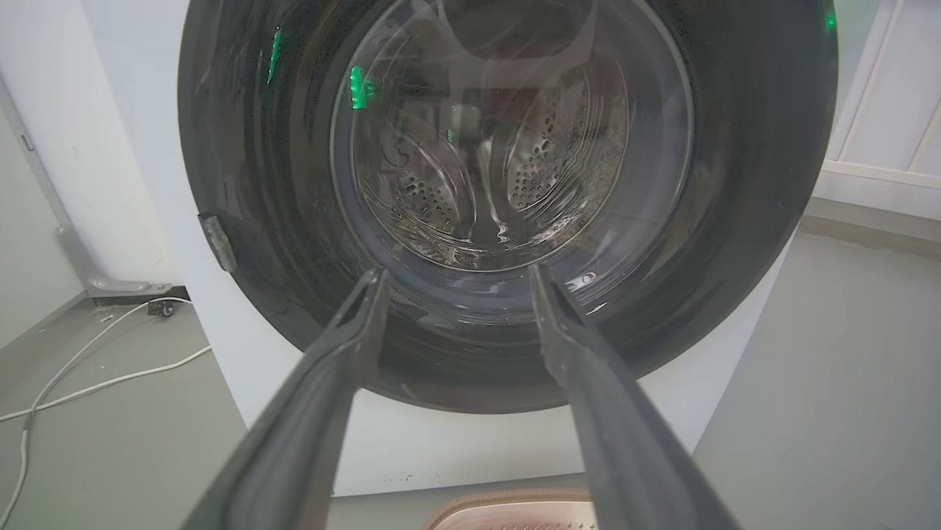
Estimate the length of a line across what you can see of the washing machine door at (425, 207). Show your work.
Real span ≈ 49.0 cm
Edges: (197, 207), (805, 207)
Apparent span = 805 - 197 = 608 px
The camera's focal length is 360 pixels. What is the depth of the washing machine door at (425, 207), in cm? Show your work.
Depth = focal length · real span / apparent span = 360 · 49.0 / 608 = 29.0 cm
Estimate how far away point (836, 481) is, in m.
0.521
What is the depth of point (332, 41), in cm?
25.0
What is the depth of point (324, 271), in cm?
31.4
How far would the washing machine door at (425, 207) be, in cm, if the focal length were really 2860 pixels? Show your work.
Depth = focal length · real span / apparent span = 2860 · 49.0 / 608 = 230.5 cm
